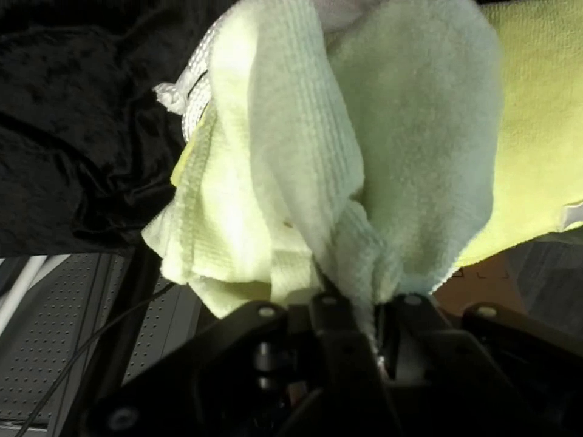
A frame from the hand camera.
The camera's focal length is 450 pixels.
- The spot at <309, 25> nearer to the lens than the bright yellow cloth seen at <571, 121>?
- Yep
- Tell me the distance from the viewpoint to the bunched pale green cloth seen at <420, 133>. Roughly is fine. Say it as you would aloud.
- Sixteen centimetres
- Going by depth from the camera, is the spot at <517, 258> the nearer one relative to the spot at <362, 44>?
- Nope
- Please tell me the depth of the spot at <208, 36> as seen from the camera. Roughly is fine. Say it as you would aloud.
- Twenty-nine centimetres
